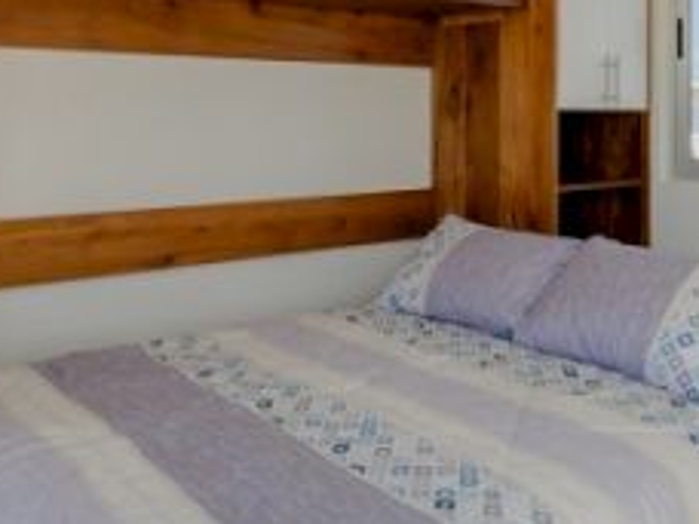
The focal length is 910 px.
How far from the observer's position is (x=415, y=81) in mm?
3478

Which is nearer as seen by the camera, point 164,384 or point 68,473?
point 68,473

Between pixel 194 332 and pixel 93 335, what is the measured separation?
33 cm

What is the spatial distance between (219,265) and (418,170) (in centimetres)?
95

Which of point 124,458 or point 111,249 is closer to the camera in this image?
point 124,458

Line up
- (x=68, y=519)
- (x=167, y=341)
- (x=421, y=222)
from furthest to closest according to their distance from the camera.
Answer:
(x=421, y=222) > (x=167, y=341) > (x=68, y=519)

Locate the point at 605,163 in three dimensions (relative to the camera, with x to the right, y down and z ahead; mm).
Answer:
(1056, -408, 3694)

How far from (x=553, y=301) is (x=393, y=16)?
1.41 m

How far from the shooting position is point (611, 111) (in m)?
3.54

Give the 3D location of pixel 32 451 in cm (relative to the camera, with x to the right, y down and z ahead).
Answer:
(-60, 36, 179)

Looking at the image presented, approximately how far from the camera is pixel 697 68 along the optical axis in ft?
11.2

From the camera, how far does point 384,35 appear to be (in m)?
3.33

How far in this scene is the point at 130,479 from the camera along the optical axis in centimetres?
167

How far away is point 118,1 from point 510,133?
147 centimetres

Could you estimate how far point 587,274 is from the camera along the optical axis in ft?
8.04

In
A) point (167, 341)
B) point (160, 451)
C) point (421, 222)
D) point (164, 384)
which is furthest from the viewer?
point (421, 222)

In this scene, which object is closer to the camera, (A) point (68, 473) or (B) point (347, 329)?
(A) point (68, 473)

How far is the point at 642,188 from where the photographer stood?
3563 millimetres

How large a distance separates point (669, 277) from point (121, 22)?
1702 millimetres

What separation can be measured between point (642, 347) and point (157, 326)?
1482 millimetres

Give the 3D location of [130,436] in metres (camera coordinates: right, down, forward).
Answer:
(-0.44, 0.34, 1.88)

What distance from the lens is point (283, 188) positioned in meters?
3.14

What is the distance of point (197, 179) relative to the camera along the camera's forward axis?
2920 millimetres
